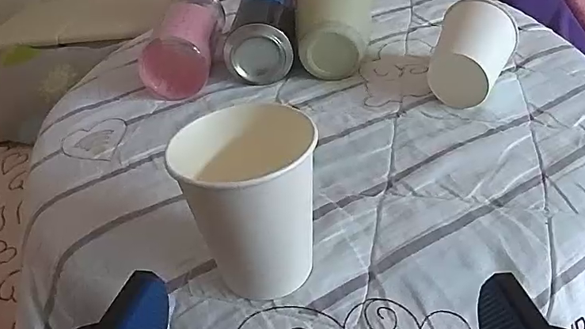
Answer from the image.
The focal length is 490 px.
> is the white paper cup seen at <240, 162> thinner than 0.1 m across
Yep
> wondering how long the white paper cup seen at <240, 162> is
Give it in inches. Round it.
4 in, roughly.
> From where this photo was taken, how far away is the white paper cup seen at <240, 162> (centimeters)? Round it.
24 cm, roughly.
